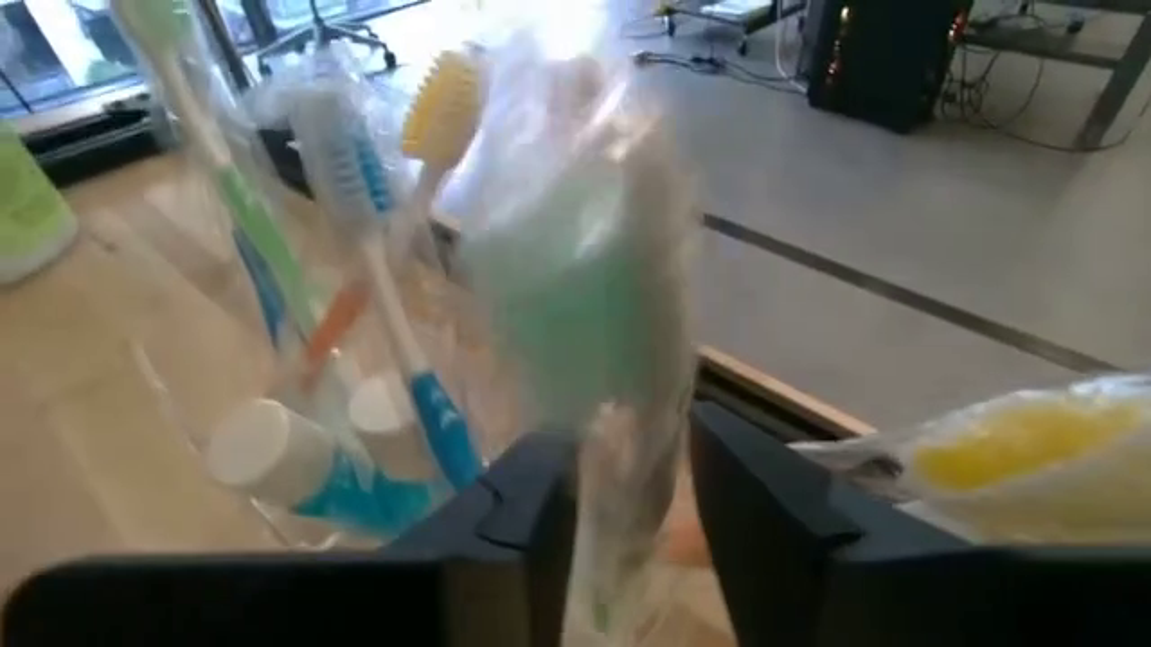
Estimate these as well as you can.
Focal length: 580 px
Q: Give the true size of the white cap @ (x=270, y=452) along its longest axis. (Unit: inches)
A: I'd guess 1.2 in.
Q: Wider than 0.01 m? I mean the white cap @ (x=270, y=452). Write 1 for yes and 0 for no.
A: 1
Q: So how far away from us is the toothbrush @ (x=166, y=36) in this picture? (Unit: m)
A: I'd say 0.163 m.
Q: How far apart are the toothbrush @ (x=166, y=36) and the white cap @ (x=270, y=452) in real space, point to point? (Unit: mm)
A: About 123 mm.
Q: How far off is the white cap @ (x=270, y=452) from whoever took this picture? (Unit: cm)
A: 13.6 cm from the camera.
